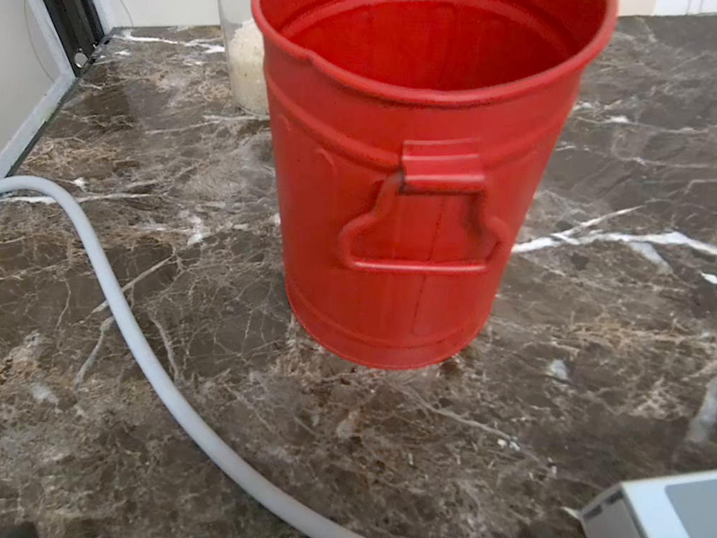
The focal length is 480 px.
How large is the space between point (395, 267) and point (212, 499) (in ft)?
0.33

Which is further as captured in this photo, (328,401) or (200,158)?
(200,158)

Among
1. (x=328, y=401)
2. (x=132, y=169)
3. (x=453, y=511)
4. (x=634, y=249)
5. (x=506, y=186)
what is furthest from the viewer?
(x=132, y=169)

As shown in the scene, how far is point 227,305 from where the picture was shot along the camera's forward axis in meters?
0.21

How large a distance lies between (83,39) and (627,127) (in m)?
0.41

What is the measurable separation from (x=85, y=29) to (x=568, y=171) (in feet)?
1.28

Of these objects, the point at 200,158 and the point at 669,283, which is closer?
the point at 669,283

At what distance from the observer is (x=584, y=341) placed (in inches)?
8.23

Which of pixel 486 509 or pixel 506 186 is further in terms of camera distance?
pixel 486 509

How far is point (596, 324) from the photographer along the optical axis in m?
0.21

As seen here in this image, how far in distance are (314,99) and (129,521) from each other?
0.474 ft

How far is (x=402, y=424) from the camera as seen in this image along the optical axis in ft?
0.60

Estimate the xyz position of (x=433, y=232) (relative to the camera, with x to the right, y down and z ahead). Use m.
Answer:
(0.019, -0.009, 0.134)

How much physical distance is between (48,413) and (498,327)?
0.19 metres

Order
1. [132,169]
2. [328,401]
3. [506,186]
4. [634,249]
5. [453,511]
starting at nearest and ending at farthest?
1. [506,186]
2. [453,511]
3. [328,401]
4. [634,249]
5. [132,169]

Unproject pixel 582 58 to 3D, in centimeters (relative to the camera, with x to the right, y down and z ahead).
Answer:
(4.7, -4.2, 11.5)

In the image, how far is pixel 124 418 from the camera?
0.575 ft

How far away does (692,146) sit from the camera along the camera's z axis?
285mm

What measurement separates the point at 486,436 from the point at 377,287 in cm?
6.9

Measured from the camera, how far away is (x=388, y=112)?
110 mm

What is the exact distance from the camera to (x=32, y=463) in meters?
0.16

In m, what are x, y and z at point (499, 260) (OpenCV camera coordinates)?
(0.042, -0.002, 0.159)

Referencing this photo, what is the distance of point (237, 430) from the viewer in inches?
6.94
